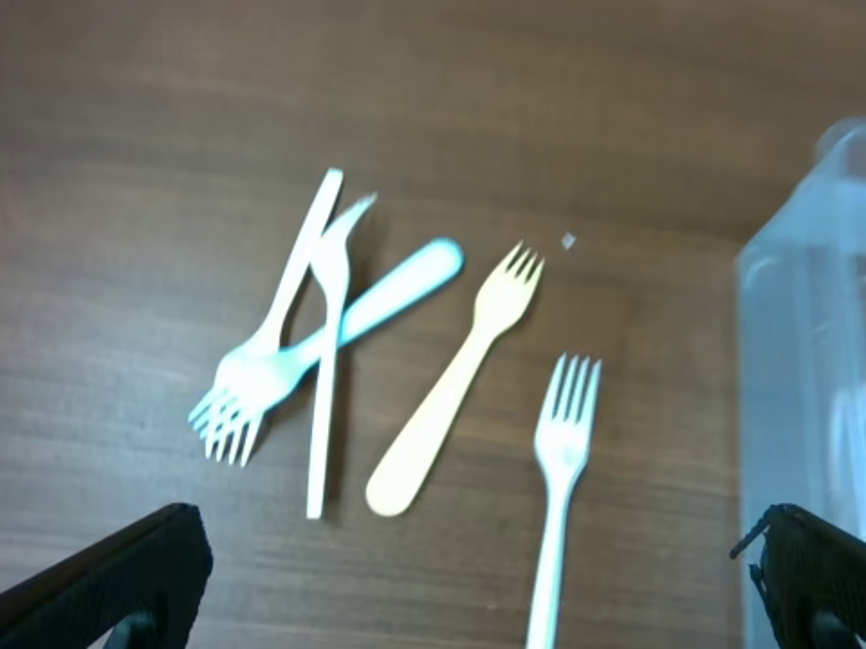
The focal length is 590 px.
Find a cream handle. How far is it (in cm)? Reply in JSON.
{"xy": [405, 466], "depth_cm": 28.0}
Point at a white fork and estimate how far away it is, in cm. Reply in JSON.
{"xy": [569, 402], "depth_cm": 30.3}
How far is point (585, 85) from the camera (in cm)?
38.4
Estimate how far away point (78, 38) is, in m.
0.35
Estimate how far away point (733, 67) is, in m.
0.41
